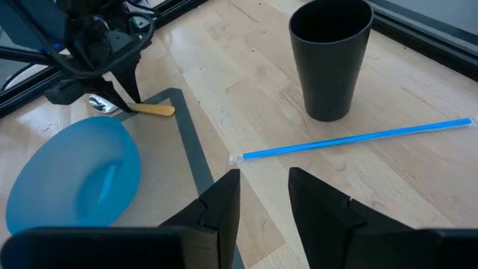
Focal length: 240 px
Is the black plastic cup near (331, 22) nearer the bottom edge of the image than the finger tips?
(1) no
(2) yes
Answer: 1
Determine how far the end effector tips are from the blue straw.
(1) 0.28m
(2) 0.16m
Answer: 1
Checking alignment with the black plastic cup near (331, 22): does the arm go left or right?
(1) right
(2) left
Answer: 1
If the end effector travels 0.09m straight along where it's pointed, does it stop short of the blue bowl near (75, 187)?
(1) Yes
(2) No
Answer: 1
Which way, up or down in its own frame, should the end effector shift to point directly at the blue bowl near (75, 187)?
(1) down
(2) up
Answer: 1
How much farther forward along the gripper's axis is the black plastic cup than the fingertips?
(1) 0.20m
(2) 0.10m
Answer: 1
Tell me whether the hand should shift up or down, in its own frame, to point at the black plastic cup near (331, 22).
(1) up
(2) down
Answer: 1
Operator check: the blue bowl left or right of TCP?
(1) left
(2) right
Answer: 1
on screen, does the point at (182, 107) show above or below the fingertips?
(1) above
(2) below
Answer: 1
